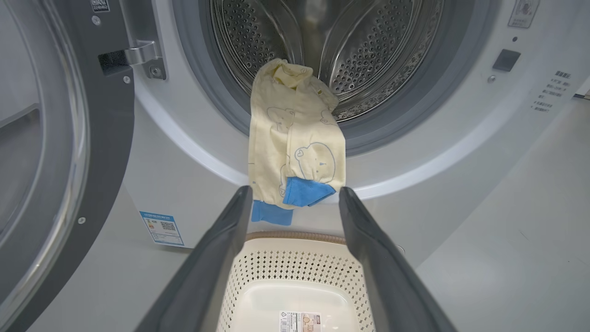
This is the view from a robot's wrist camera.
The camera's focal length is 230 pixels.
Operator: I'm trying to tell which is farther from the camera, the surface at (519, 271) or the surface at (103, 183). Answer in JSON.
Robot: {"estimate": "surface at (519, 271)"}
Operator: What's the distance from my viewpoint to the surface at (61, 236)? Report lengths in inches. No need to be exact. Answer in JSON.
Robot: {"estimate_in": 8}
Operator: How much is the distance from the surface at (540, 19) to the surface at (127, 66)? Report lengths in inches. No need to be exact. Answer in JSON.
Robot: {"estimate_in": 17}
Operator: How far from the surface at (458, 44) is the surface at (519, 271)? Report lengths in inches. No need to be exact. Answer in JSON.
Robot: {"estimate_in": 28}
